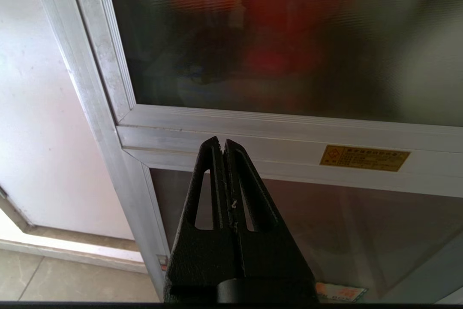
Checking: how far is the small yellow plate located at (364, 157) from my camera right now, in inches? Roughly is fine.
about 13 in

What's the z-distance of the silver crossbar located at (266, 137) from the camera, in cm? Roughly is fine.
about 34 cm

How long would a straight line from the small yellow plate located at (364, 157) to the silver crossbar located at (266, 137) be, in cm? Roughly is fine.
about 12 cm

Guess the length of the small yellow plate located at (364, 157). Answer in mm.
about 92 mm

